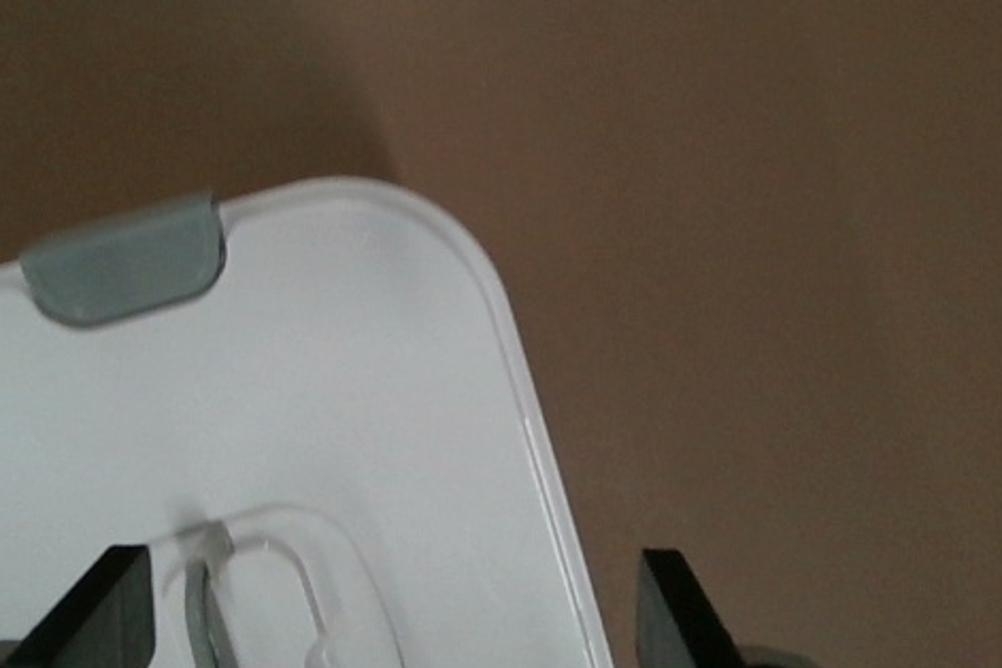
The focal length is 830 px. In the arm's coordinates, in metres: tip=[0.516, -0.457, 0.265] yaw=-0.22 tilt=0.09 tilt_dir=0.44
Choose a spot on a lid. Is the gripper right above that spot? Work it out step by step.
Lid: pixel (315, 430)
Where the gripper would land: (392, 457)
Error right in the picture ≈ -0.025 m
Error up in the picture ≈ 0.011 m
Picture right, in the arm's axes = (cos(yaw), sin(yaw)) = (cos(-0.22), sin(-0.22)) = (0.976, -0.218)
Picture up, in the arm's axes = (-sin(yaw), cos(yaw)) = (0.218, 0.976)
Move = error right × picture right + error up × picture up = -0.025 × (0.976, -0.218) + 0.011 × (0.218, 0.976) = (-0.022, 0.016) m
Target = tip + move = (0.516, -0.457) + (-0.022, 0.016) = (0.494, -0.441) m
Distance to move = √((-0.022)² + 0.016²) = 0.027 m
Lined up (within 0.02 m)? 0.027 ≥ 0.02, so no
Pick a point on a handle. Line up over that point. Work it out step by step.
Handle: pixel (352, 664)
Where the gripper would land: (392, 457)
Error right in the picture ≈ -0.016 m
Error up in the picture ≈ -0.072 m
Picture right, in the arm's axes = (cos(yaw), sin(yaw)) = (cos(-0.22), sin(-0.22)) = (0.976, -0.218)
Picture up, in the arm's axes = (-sin(yaw), cos(yaw)) = (0.218, 0.976)
Move = error right × picture right + error up × picture up = -0.016 × (0.976, -0.218) + (-0.072) × (0.218, 0.976) = (-0.031, -0.067) m
Target = tip + move = (0.516, -0.457) + (-0.031, -0.067) = (0.485, -0.524) m
Distance to move = √((-0.031)² + (-0.067)²) = 0.074 m
Lined up to begin with (within 0.02 m)? 0.074 ≥ 0.02, so no
